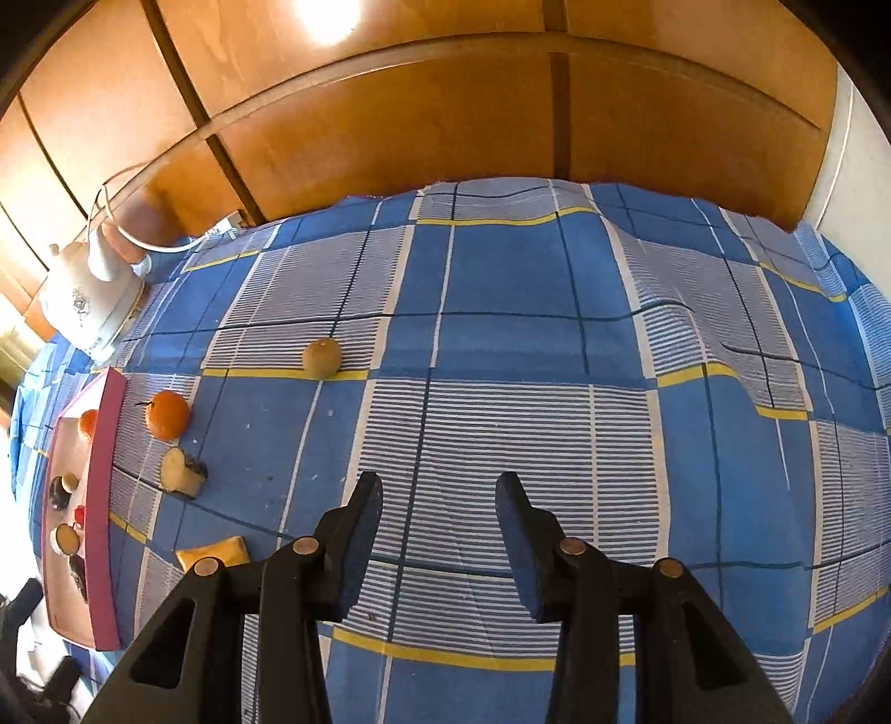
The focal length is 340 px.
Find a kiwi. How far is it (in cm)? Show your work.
Location: (322, 356)
Endpoints: (322, 337), (322, 380)
Span in pixels = 380 - 337 = 43 px
Real span: about 2.8 cm
Depth = focal length * real span / span in pixels = 340 * 2.8 / 43 = 22.1 cm
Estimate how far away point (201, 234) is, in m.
0.393
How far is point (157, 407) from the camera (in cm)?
20.1
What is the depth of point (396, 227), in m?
0.286
